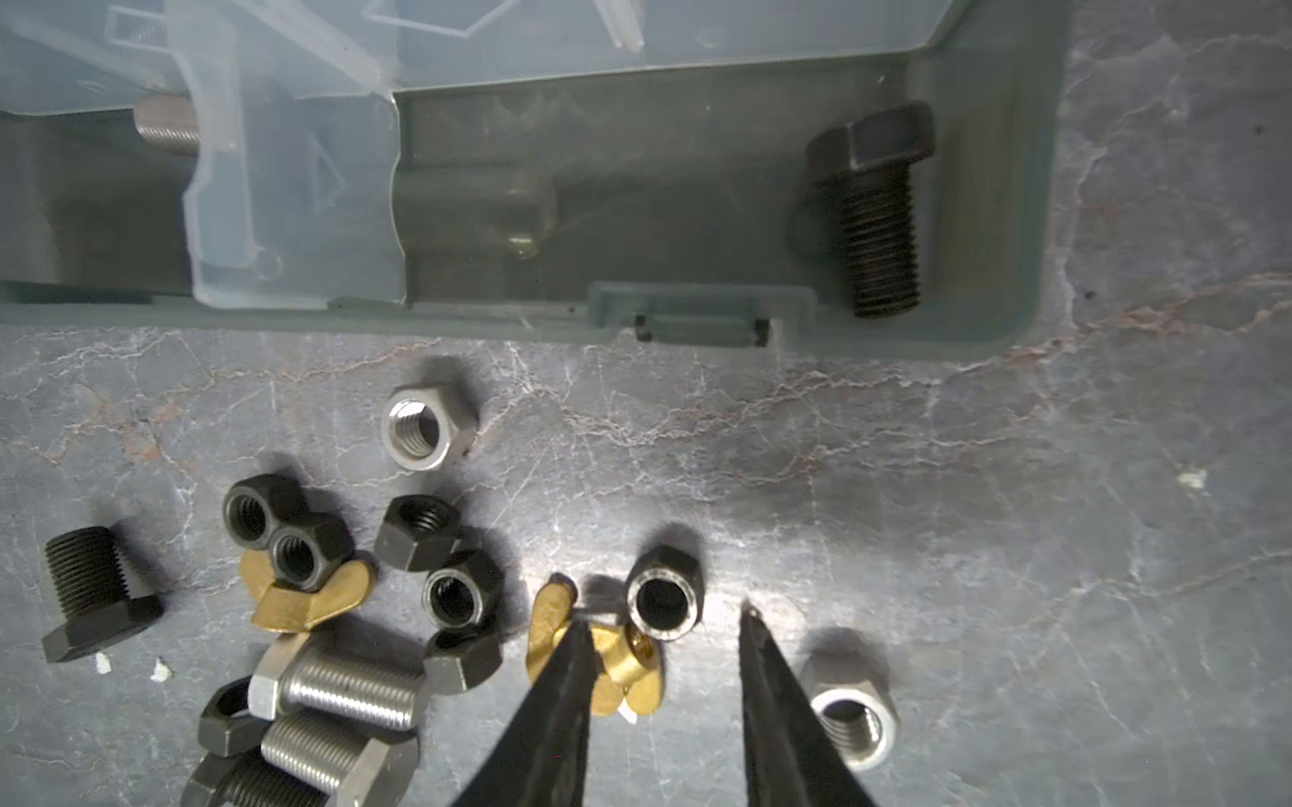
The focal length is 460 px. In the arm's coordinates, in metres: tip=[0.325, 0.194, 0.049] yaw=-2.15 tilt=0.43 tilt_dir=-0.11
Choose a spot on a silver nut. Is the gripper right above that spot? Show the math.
Silver nut: pixel (850, 713)
Going straight down, the gripper lands at: (695, 579)
Offset right in the picture ~ 0.043 m
Offset up in the picture ~ -0.037 m
Picture right, in the arm's axes = (cos(yaw), sin(yaw)) = (cos(-2.15), sin(-2.15)) = (-0.547, -0.837)
Picture up, in the arm's axes = (-sin(yaw), cos(yaw)) = (0.837, -0.547)
Move = offset right * picture right + offset up * picture up = 0.043 * (-0.547, -0.837) + (-0.037) * (0.837, -0.547) = (-0.054, -0.016) m
New position = tip + move = (0.325, 0.194) + (-0.054, -0.016) = (0.271, 0.178) m
Length of the move = sqrt((-0.054)**2 + (-0.016)**2) = 0.056 m
Lined up (within 0.02 m)? 0.056 >= 0.02, so no
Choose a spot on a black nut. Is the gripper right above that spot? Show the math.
Black nut: pixel (665, 600)
Going straight down, the gripper lands at: (695, 579)
Offset right in the picture ~ -0.010 m
Offset up in the picture ~ -0.012 m
Picture right, in the arm's axes = (cos(yaw), sin(yaw)) = (cos(-2.15), sin(-2.15)) = (-0.547, -0.837)
Picture up, in the arm's axes = (-sin(yaw), cos(yaw)) = (0.837, -0.547)
Move = offset right * picture right + offset up * picture up = -0.010 * (-0.547, -0.837) + (-0.012) * (0.837, -0.547) = (-0.005, 0.015) m
New position = tip + move = (0.325, 0.194) + (-0.005, 0.015) = (0.320, 0.209) m
Length of the move = sqrt((-0.005)**2 + 0.015**2) = 0.016 m
Lined up (within 0.02 m)? 0.016 < 0.02, so yes
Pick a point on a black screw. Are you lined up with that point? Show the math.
Black screw: pixel (870, 209)
Going straight down, the gripper lands at: (695, 579)
Offset right in the picture ~ 0.039 m
Offset up in the picture ~ 0.089 m
Picture right, in the arm's axes = (cos(yaw), sin(yaw)) = (cos(-2.15), sin(-2.15)) = (-0.547, -0.837)
Picture up, in the arm's axes = (-sin(yaw), cos(yaw)) = (0.837, -0.547)
Move = offset right * picture right + offset up * picture up = 0.039 * (-0.547, -0.837) + 0.089 * (0.837, -0.547) = (0.053, -0.081) m
New position = tip + move = (0.325, 0.194) + (0.053, -0.081) = (0.378, 0.113) m
Length of the move = sqrt(0.053**2 + (-0.081)**2) = 0.097 m
Lined up (within 0.02 m)? 0.097 >= 0.02, so no
